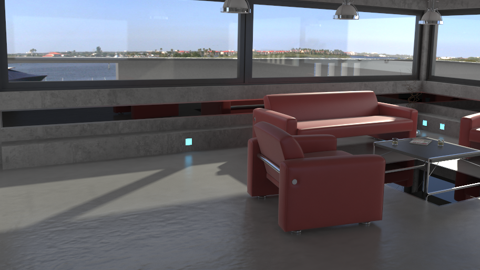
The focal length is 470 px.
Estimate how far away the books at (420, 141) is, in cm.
634.6
